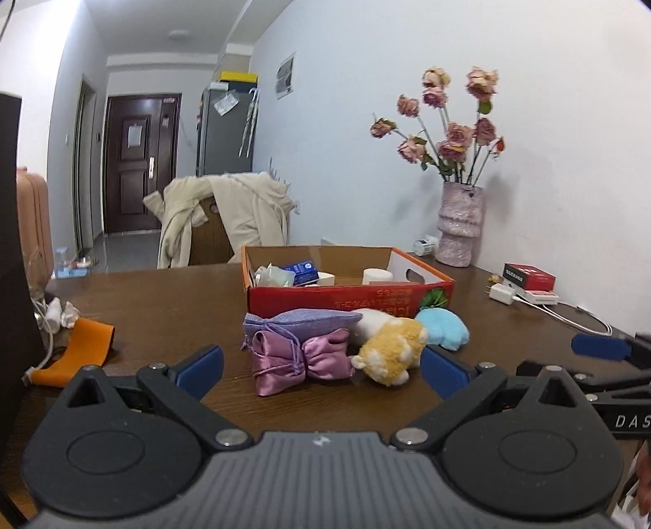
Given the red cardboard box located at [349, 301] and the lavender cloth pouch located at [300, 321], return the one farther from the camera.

red cardboard box

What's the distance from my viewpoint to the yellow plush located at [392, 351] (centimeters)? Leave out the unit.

30.1

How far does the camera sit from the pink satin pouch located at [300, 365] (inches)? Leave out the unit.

11.6

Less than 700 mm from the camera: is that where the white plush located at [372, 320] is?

Yes.

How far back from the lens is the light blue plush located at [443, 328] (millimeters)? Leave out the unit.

402

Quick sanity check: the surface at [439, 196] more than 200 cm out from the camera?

No.

